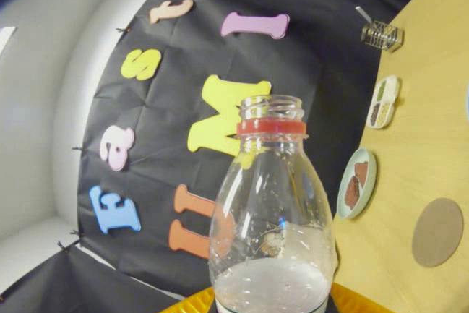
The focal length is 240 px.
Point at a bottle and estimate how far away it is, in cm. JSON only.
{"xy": [272, 260], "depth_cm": 9.3}
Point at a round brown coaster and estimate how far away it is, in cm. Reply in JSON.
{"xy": [439, 225], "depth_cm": 24.3}
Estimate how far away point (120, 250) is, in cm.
106.3
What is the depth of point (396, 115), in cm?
46.5
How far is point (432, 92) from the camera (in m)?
0.309
